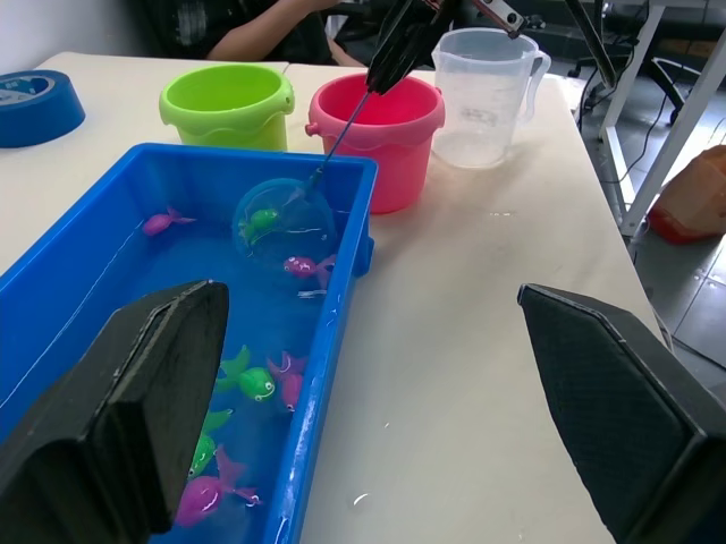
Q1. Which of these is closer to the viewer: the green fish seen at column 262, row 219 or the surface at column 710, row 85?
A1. Looks like the green fish seen at column 262, row 219.

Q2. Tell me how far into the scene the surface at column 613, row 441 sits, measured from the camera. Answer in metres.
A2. Depth: 0.066 metres.

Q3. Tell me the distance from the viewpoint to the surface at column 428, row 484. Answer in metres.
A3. Roughly 0.243 metres.

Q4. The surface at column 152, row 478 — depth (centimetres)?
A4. Somewhere near 6.1 centimetres.

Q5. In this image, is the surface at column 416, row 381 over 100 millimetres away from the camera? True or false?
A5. True

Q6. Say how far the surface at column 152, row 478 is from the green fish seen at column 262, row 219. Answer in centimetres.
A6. Somewhere around 29.7 centimetres.

